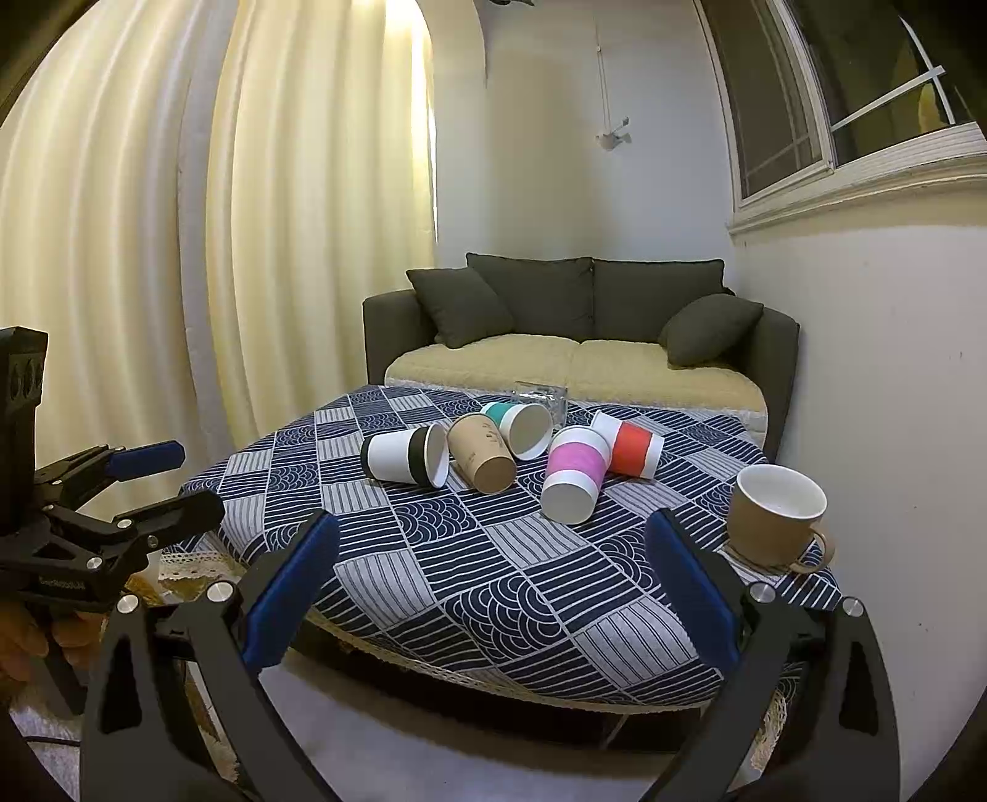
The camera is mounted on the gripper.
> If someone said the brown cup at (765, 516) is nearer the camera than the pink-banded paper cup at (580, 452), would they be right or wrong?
right
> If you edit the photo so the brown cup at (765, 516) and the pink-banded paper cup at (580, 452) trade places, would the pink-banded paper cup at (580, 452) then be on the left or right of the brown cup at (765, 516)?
right
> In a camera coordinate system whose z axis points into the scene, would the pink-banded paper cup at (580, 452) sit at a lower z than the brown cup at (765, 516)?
no
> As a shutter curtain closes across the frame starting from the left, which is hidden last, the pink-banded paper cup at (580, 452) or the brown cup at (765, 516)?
the brown cup
